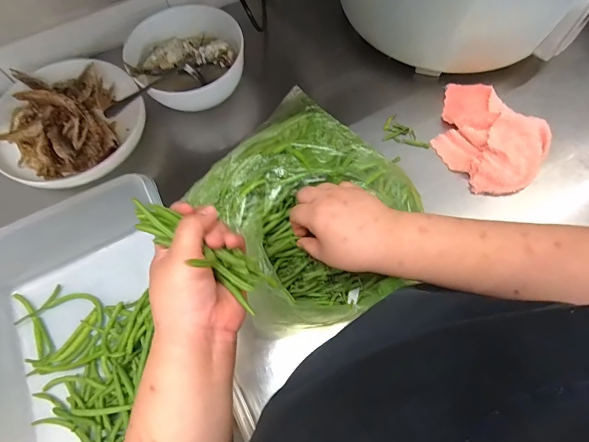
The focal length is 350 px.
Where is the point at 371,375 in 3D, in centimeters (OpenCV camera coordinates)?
(4.7, 9.2, 20.8)

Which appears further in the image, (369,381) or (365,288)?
(365,288)

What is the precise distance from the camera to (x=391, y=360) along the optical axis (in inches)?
8.30

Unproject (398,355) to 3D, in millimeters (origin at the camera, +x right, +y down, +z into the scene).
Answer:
(64, 82, 211)

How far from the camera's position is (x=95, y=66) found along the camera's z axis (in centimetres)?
58.6

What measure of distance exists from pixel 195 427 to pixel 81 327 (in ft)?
0.974

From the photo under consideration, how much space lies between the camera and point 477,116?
1.731 feet

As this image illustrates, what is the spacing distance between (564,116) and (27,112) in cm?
85.7

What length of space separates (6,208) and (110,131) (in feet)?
1.295

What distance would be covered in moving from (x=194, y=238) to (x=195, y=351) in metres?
0.084

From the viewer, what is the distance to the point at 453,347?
191 mm

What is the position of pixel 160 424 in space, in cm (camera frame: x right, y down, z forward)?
(-9.2, 14.1, 24.8)

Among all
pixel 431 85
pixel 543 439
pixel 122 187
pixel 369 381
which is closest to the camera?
pixel 543 439

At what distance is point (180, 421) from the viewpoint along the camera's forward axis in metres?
0.248

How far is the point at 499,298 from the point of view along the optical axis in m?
0.288

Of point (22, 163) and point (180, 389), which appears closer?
point (180, 389)

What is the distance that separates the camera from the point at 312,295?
0.419 metres

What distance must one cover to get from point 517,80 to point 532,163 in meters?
0.179

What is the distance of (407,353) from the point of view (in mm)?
208

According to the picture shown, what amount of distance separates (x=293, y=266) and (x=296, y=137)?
16.0 cm

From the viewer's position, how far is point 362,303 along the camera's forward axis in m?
0.420

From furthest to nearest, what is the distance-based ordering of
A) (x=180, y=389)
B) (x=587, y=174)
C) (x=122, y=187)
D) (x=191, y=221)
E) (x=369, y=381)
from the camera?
(x=587, y=174) > (x=122, y=187) > (x=191, y=221) > (x=180, y=389) > (x=369, y=381)

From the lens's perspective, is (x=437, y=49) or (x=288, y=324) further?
(x=437, y=49)
